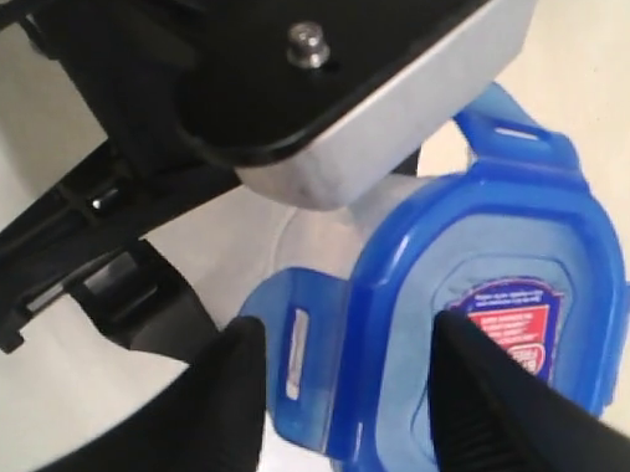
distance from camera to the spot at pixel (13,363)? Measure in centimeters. 23.4 centimetres.
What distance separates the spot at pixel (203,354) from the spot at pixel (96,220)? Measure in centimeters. 5.4 centimetres.
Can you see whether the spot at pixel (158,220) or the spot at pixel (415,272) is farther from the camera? The spot at pixel (158,220).
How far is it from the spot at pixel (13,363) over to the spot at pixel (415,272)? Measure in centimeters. 18.0 centimetres.
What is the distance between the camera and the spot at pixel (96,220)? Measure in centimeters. 13.6 centimetres.
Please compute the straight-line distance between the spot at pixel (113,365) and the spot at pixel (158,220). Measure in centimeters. 13.6 centimetres.
